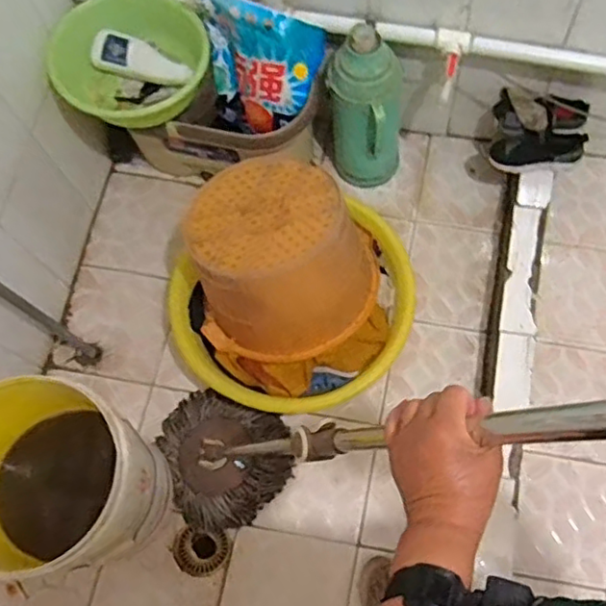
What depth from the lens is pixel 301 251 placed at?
1.061 m

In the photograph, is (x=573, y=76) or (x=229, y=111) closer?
(x=573, y=76)

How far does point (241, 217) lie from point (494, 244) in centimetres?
59.5

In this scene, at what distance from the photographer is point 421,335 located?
1.346 m

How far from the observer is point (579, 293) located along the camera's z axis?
133.6 cm

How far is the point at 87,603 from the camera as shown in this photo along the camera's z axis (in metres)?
1.210

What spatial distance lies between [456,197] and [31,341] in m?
0.976

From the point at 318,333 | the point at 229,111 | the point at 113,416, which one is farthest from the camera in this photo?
the point at 229,111

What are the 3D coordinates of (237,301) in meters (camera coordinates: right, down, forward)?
(-0.111, 0.002, 1.107)

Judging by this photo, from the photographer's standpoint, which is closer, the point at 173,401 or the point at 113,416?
the point at 113,416

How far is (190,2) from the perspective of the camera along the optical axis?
129.3 centimetres

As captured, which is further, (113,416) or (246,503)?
(246,503)

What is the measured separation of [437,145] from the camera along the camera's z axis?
1.505 meters

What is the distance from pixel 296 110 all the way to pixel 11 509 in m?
1.017

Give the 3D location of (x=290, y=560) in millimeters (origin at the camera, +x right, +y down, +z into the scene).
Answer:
(-24, 514, 1201)

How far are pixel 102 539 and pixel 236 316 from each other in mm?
431

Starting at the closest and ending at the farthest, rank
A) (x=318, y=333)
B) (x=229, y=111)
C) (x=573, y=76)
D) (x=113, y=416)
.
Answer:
(x=113, y=416) < (x=318, y=333) < (x=573, y=76) < (x=229, y=111)

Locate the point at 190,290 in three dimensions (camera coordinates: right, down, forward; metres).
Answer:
(-0.222, -0.021, 1.300)

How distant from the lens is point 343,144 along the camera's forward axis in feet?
4.637

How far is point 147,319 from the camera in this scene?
1433 millimetres

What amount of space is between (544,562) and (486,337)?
0.475 meters

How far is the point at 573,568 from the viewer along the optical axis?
1128mm

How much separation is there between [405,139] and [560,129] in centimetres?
35.6
